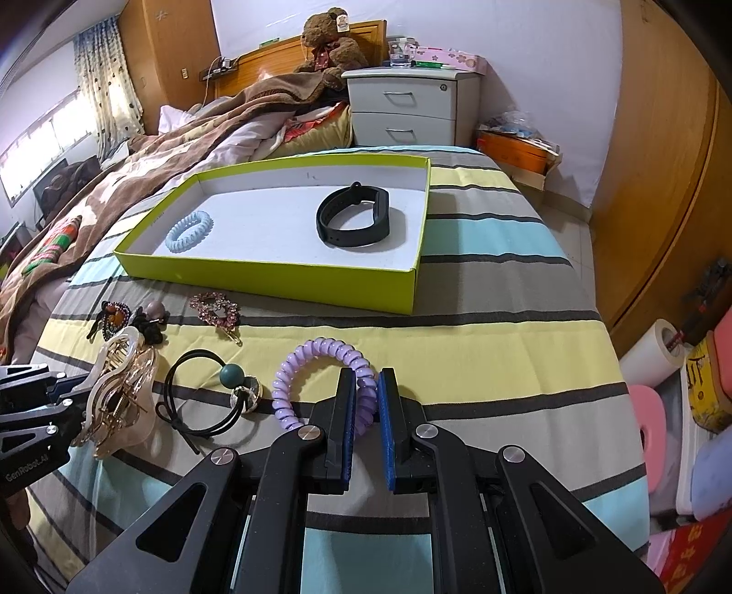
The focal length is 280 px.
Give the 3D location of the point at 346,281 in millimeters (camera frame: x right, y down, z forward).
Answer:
(-9, -13, 142)

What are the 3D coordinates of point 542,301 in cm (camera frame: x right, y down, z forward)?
(11.0, -0.3, 15.0)

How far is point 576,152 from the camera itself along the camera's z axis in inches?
32.96

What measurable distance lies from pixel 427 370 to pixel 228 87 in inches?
90.25

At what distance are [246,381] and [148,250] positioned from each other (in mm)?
216

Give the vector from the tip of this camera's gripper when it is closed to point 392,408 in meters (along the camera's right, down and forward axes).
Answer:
(0.008, -0.003, -0.040)

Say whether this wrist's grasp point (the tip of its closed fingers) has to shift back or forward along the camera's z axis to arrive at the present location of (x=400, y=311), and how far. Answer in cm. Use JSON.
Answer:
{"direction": "forward", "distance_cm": 2.4}

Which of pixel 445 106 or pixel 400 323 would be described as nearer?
pixel 400 323

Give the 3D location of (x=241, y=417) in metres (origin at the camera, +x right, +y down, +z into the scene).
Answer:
(-0.061, 0.055, 0.123)

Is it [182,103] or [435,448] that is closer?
[435,448]

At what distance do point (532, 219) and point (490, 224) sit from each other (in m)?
0.046

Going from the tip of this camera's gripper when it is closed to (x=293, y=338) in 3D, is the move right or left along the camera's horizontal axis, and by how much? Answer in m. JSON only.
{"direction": "left", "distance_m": 0.040}

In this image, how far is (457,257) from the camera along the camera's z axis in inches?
7.08

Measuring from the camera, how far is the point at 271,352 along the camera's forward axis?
14.6 cm

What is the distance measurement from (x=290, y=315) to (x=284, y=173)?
17.6 cm

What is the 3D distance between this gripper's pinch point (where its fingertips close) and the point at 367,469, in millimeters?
40

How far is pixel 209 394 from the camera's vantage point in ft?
0.432

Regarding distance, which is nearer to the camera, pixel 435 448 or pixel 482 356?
pixel 435 448

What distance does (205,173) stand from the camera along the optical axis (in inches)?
10.70

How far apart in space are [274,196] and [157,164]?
0.916 meters

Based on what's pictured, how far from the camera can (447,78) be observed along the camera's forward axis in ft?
1.983

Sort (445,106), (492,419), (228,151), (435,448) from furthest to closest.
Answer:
(445,106) > (228,151) > (492,419) > (435,448)

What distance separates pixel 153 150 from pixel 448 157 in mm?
1585

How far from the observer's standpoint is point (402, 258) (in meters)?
0.182

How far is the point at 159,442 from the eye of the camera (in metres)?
0.113

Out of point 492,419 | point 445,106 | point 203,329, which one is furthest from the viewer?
point 445,106

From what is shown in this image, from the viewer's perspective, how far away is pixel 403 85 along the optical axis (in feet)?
2.242
